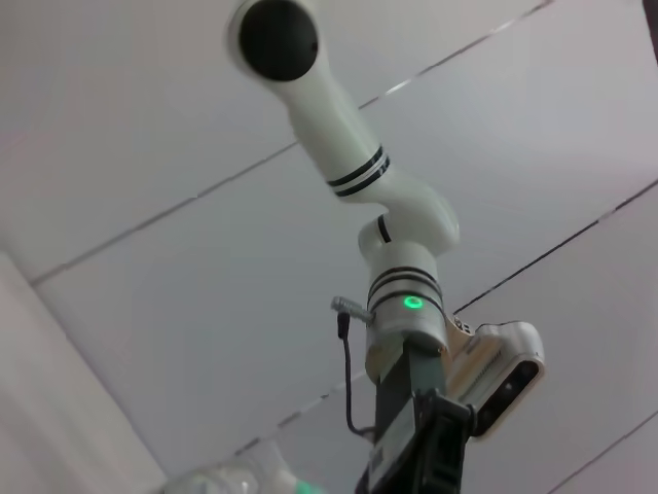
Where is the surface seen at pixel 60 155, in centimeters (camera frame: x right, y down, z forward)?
(-36.4, -12.2, 82.9)

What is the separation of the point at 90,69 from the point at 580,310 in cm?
79.1

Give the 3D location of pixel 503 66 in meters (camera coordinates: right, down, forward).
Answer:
(0.272, -0.297, 1.021)

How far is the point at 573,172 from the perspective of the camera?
1113 millimetres

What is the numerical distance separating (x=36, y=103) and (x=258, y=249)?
357 millimetres

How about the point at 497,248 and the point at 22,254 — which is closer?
the point at 22,254

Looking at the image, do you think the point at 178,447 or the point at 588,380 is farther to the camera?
the point at 178,447

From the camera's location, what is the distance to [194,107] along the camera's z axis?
0.874 m

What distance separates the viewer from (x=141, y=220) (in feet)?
2.904

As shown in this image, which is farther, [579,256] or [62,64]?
[579,256]

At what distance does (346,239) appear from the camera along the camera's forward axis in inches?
39.46

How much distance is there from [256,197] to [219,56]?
0.673 ft

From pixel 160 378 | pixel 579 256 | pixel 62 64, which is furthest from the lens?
pixel 579 256

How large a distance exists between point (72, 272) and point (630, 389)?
804 mm

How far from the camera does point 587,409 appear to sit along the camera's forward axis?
873mm

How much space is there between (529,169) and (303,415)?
1.870 ft

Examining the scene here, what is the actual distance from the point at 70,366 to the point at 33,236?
0.183 meters

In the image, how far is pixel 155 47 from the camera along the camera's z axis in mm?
839

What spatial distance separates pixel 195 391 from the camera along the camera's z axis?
973 millimetres

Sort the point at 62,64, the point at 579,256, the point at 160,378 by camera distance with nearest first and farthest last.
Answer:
the point at 62,64 < the point at 160,378 < the point at 579,256

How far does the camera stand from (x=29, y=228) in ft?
2.746

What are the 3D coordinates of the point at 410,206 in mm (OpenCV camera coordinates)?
(74, -42, 614)

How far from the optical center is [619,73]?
1.102 meters
